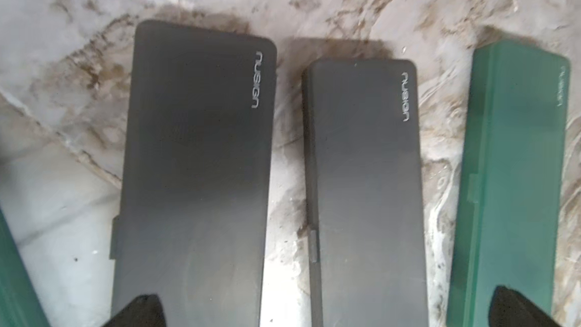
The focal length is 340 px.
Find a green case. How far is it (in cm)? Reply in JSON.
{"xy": [506, 232], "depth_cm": 22.7}
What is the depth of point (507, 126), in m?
0.230
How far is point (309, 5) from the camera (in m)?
0.214
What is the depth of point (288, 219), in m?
0.206
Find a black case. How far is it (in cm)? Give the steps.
Pixel: (365, 202)
Edges: (309, 236), (423, 231)
Apparent size = √((423 − 309)² + (236 − 231)²) = 114 px
Actual size ≈ 7.0 cm
Distance from the camera = focal length × actual size ÷ apparent size = 340 × 7.0 ÷ 114 = 20.9 cm
